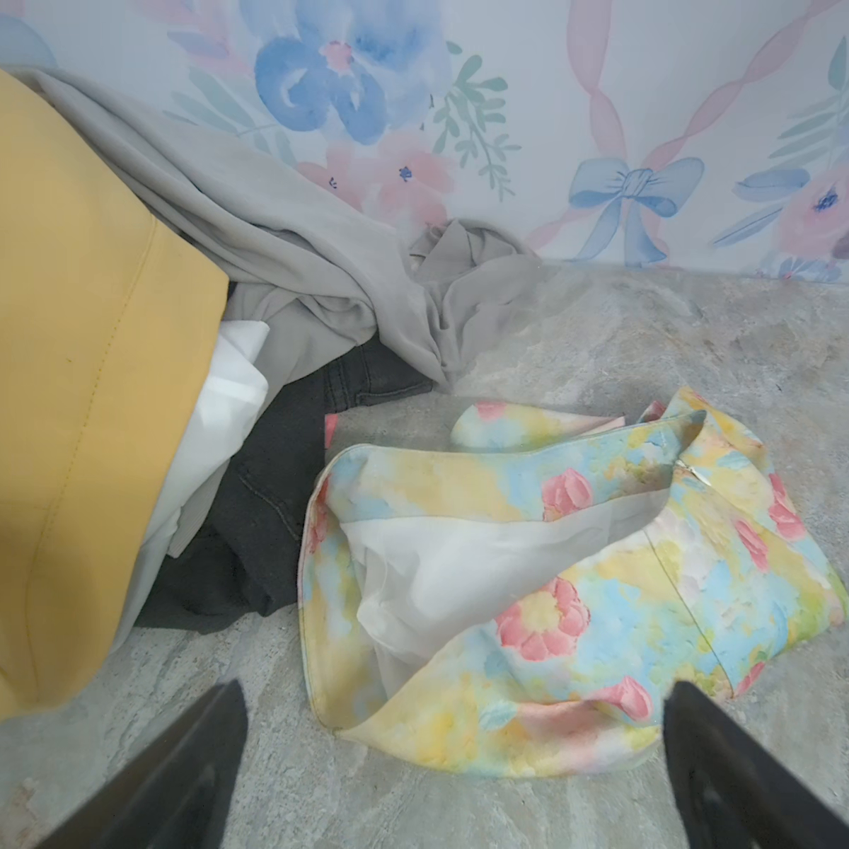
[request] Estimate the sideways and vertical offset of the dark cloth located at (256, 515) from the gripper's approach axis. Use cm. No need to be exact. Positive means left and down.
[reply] (11, 7)
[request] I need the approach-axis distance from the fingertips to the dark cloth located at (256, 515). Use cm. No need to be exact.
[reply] 16
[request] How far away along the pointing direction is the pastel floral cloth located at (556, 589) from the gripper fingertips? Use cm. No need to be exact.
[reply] 12
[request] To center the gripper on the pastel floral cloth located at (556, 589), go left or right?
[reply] right
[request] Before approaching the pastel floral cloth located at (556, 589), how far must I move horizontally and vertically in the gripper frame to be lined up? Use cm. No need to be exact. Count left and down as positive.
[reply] (-6, 9)
